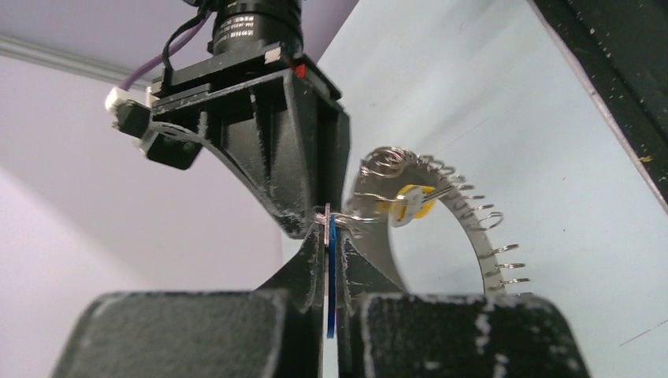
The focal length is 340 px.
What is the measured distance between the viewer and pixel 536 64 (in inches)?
14.55

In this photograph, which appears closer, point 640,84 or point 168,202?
point 640,84

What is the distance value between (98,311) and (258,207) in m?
0.881

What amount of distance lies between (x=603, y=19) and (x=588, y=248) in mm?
216

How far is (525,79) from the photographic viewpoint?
1.238 ft

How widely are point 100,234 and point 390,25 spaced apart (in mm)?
690

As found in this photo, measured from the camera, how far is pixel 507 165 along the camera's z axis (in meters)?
0.381

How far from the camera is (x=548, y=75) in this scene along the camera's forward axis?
1.171 feet

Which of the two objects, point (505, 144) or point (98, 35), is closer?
point (505, 144)

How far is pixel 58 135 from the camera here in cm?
71.8

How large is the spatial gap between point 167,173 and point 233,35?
0.701 meters

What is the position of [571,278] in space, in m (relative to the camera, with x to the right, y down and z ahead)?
(0.218, 0.083, 0.312)

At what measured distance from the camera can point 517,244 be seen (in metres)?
0.359

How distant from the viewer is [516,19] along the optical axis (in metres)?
0.397

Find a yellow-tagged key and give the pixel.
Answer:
[410, 203]

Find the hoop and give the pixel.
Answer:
[440,207]

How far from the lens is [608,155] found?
301mm

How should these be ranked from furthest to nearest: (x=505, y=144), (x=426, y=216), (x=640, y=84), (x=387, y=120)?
(x=387, y=120)
(x=426, y=216)
(x=505, y=144)
(x=640, y=84)

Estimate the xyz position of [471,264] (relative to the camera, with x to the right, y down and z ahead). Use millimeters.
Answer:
(161, 89, 402)
